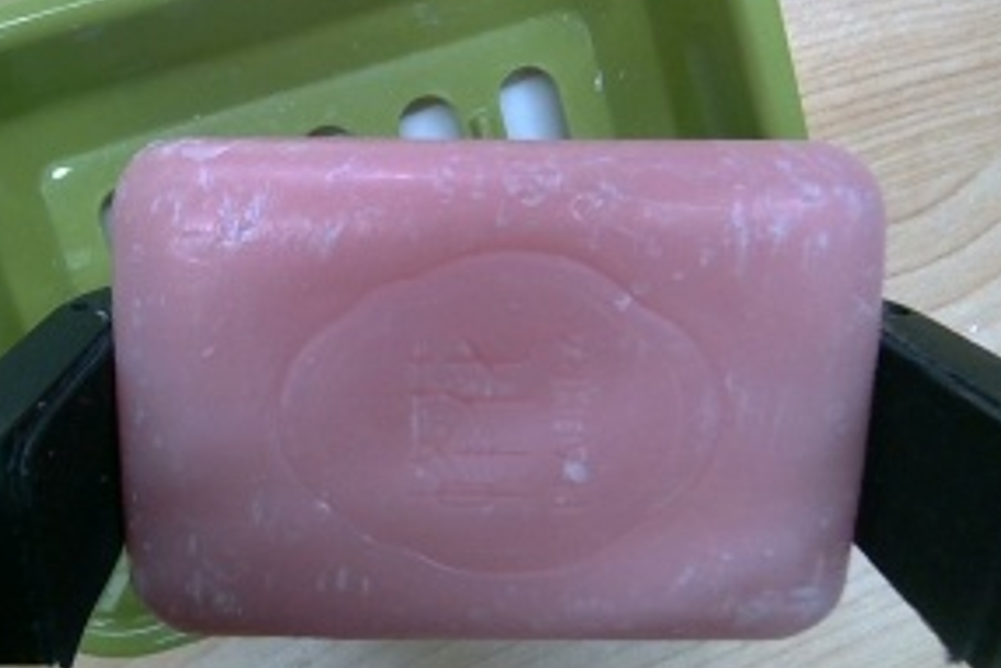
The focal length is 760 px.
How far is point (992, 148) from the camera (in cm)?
14.3
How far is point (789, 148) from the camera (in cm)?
6.9
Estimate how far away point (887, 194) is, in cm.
14.3
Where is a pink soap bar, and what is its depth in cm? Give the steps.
Pixel: (495, 354)
Opposite edges: (120, 388), (869, 388)
Apparent span = 869 − 120 = 749 px
True span ≈ 6.9 cm
Depth = focal length × true span ÷ apparent span = 760 × 6.9 ÷ 749 = 7.0 cm
